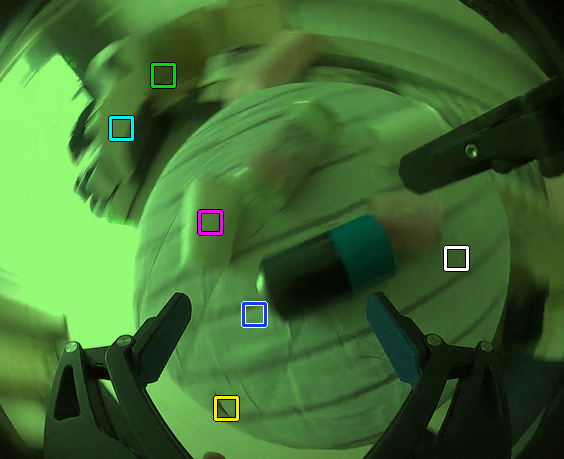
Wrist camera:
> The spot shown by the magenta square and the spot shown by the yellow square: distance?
About 212 millimeters.
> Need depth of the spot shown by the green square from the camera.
About 1363 millimeters.
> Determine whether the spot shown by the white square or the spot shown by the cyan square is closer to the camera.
The spot shown by the white square.
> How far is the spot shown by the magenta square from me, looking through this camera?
About 213 millimeters.
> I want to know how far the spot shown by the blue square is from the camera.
About 217 millimeters.
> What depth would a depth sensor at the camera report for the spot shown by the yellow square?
About 182 millimeters.
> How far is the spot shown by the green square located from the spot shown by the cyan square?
About 749 millimeters.
